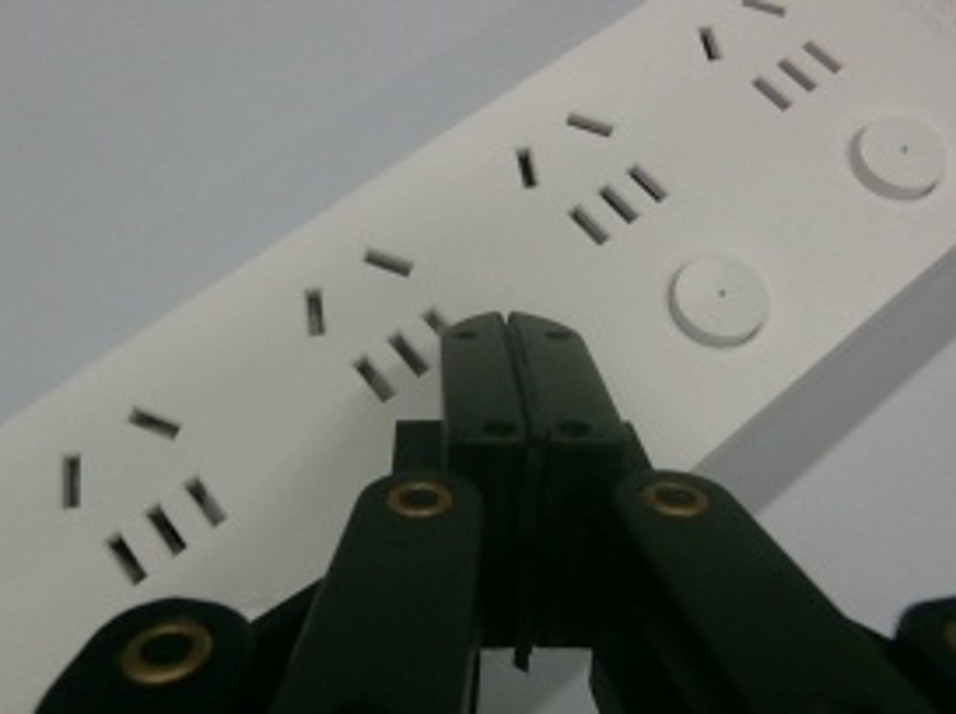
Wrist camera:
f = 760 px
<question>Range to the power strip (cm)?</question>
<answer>12.4 centimetres</answer>
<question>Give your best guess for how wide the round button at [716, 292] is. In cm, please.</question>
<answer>1.5 centimetres</answer>
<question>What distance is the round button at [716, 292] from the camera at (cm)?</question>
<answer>11.6 centimetres</answer>
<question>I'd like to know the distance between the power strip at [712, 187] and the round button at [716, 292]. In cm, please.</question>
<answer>2.0 centimetres</answer>
